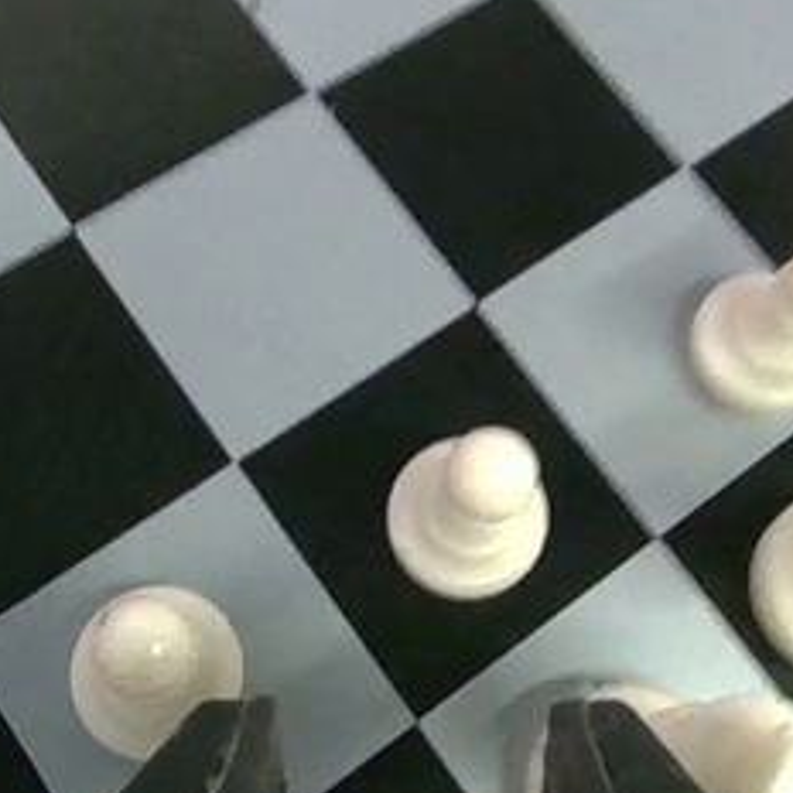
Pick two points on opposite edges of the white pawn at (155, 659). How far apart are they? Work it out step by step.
Actual span ≈ 1.6 cm
Opposite edges: (80, 711), (221, 615)
Span in pixels = sqrt((221 - 80)^2 + (711 - 615)^2) = 171 px
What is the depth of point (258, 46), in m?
0.156
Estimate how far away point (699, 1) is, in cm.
16.7
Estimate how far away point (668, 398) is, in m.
0.146
